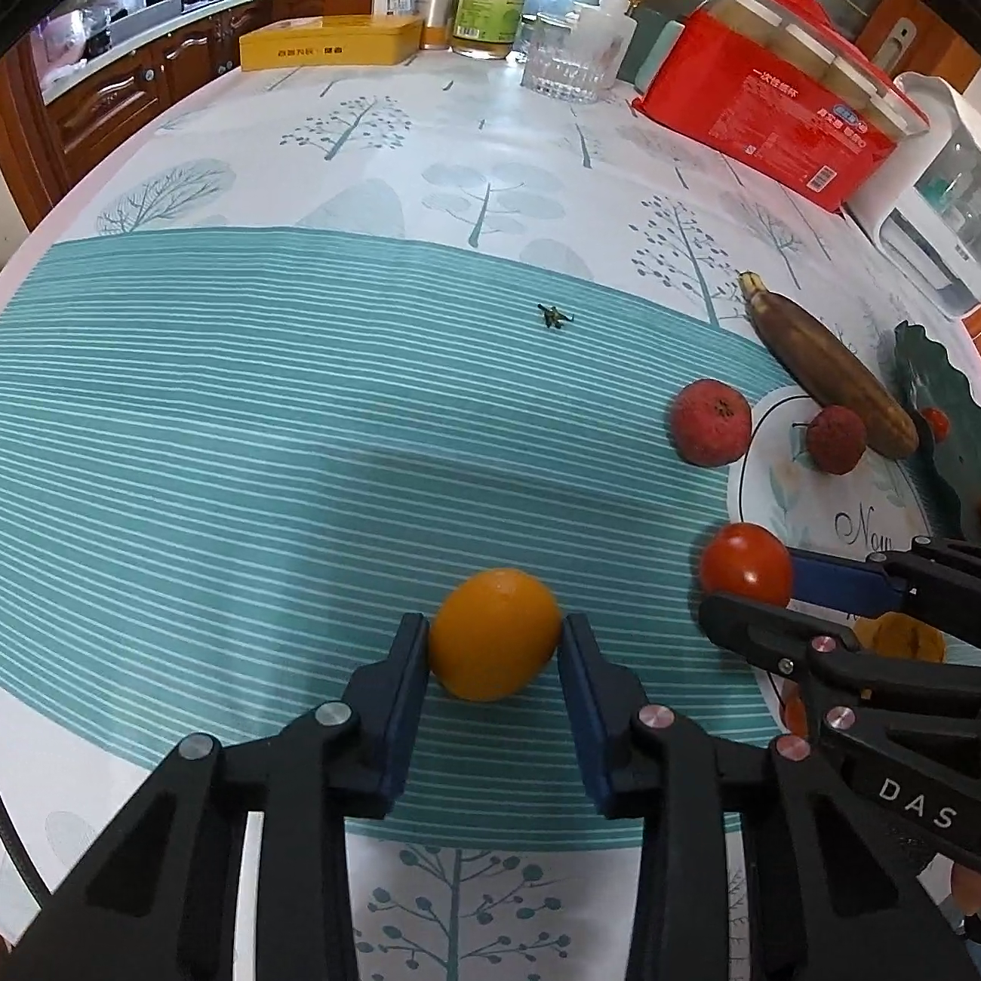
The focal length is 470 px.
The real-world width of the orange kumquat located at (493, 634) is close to 0.037 metres.
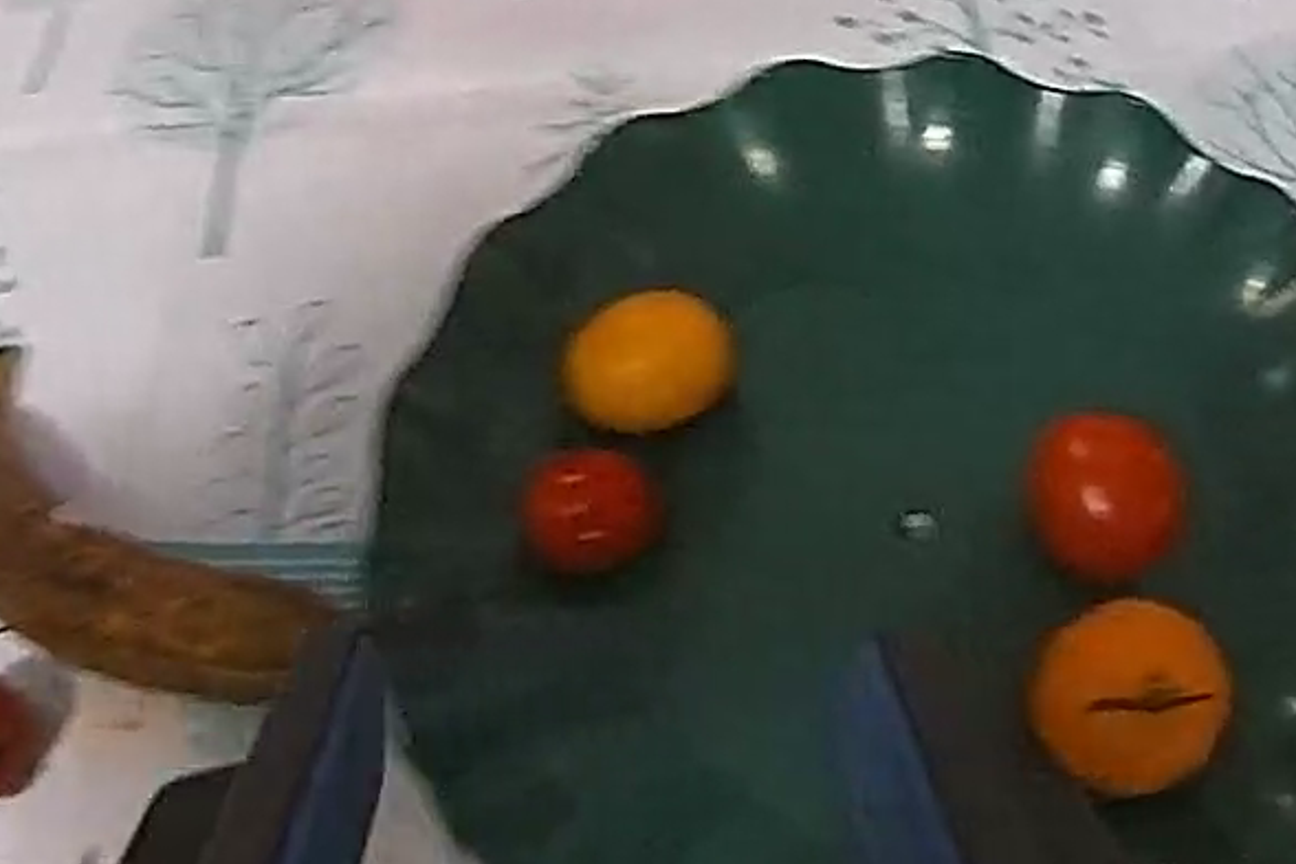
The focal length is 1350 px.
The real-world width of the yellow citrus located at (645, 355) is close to 0.041 metres.
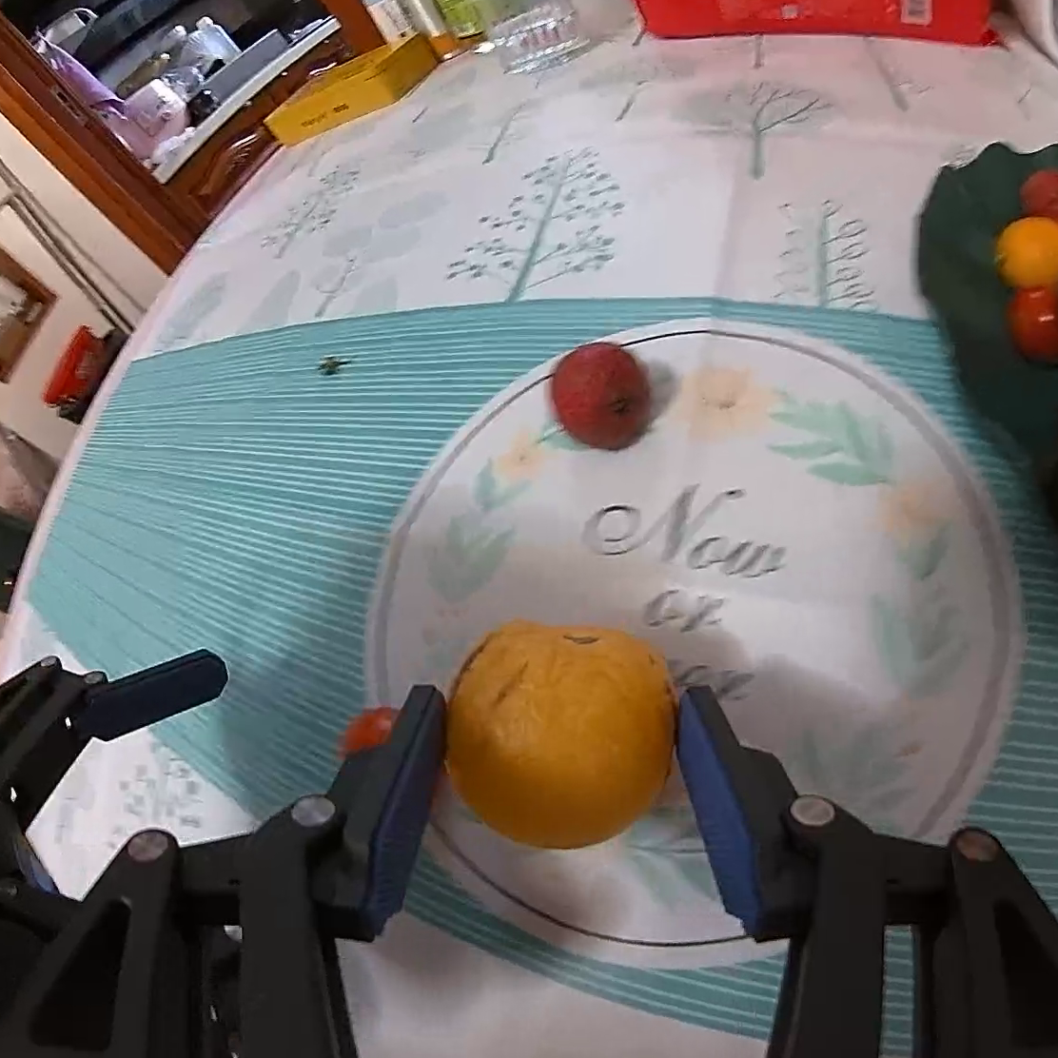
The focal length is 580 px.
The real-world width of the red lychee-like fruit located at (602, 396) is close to 0.032 metres.
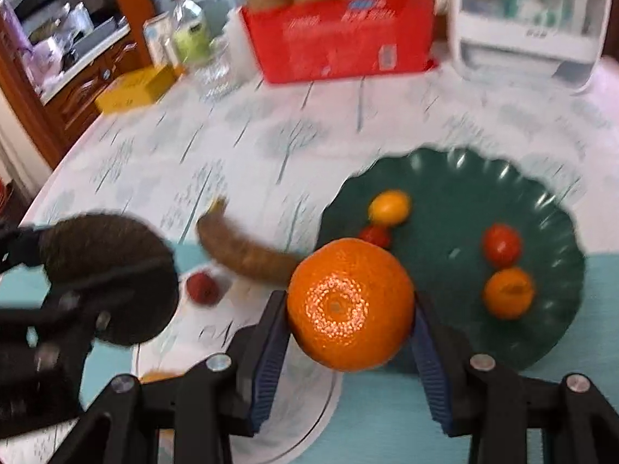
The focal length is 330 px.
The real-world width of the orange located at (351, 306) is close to 0.044 metres.
